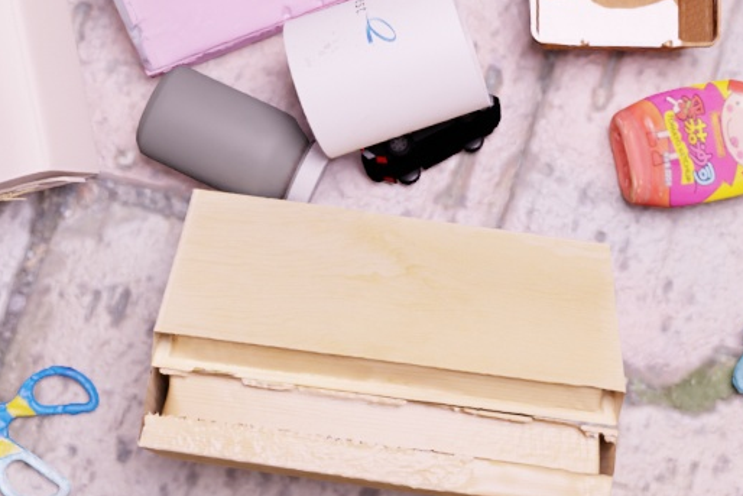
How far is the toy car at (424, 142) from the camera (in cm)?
80.8
